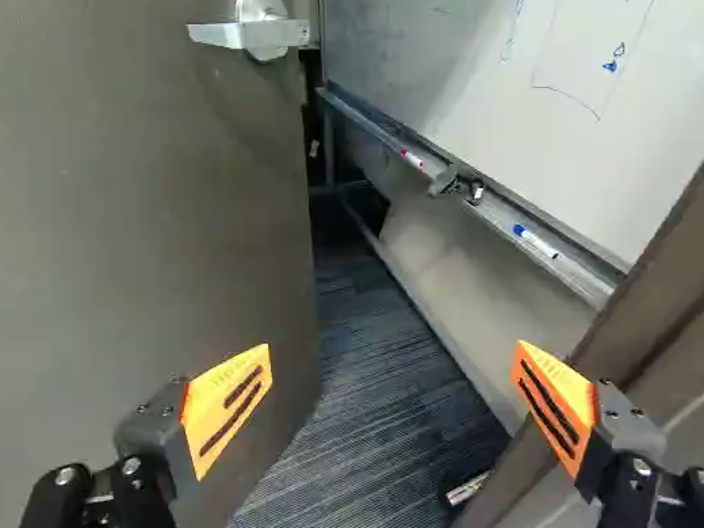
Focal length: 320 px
- depth from camera for the whiteboard at (496, 49)
A: 69.0cm
B: 126.2cm
C: 37.7cm
- A
- Point (65, 69) and the dark door at (91, 210): which of them is farther from the lens?
A: point (65, 69)
B: the dark door at (91, 210)
- B
- What is the distance between the camera and point (207, 76)?
A: 41.3cm
B: 75.4cm
C: 22.6cm
- A
- How far is point (643, 521) from where the picture was taken?
A: 7.6cm
B: 5.4cm
- A
